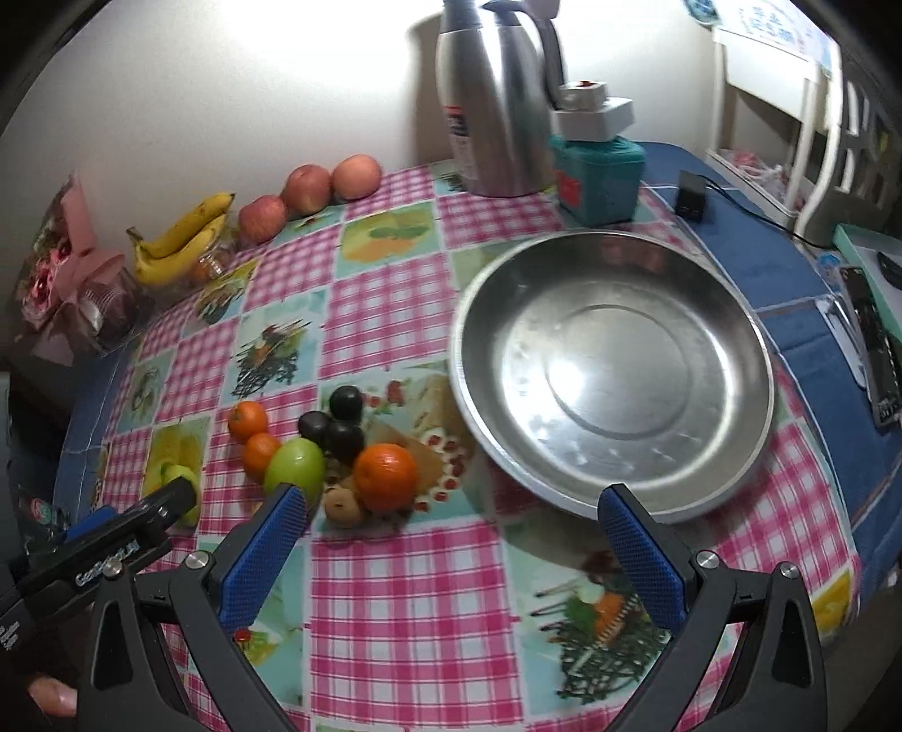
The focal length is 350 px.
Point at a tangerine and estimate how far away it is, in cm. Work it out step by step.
Pixel: (383, 468)
Edges: (377, 443), (394, 510)
Span in the image = √((394 - 377)² + (510 - 443)²) = 69 px
Actual span ≈ 3.9 cm
Distance from the camera = focal length · actual span / span in the image = 350 · 3.9 / 69 = 19.8 cm
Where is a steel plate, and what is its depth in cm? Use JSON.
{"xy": [606, 359], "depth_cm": 22.3}
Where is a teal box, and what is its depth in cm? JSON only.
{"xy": [599, 176], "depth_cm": 24.6}
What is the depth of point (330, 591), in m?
0.176
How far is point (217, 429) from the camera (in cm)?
26.3
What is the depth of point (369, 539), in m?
0.193
